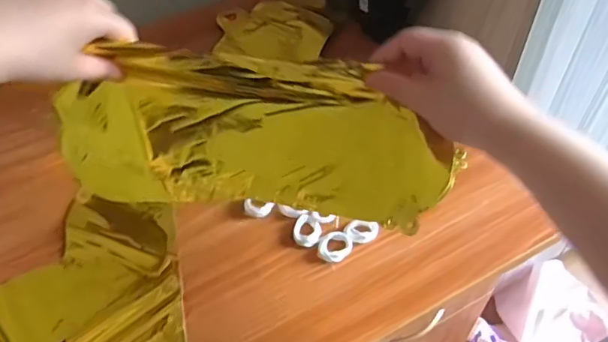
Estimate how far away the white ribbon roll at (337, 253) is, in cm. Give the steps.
Endpoints: (317, 246), (353, 246)
Actual size ≈ 3.5 cm
Size in the image = 353 - 317 = 36 px
Focal length ≈ 520 px
Distance = focal length * actual size / size in the image = 520 * 3.5 / 36 = 50.6 cm
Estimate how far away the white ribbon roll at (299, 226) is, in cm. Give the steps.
Endpoints: (307, 214), (307, 247)
Actual size ≈ 3.4 cm
Size in the image = 247 - 214 = 33 px
Distance = focal length * actual size / size in the image = 520 * 3.4 / 33 = 53.6 cm
